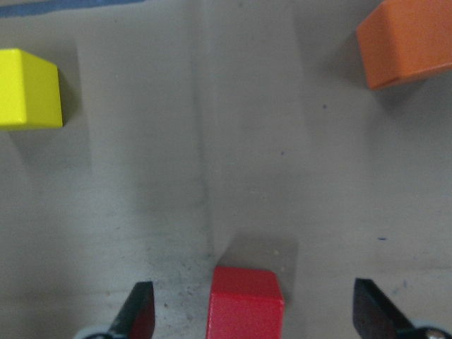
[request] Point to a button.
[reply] not found
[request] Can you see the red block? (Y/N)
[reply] Y
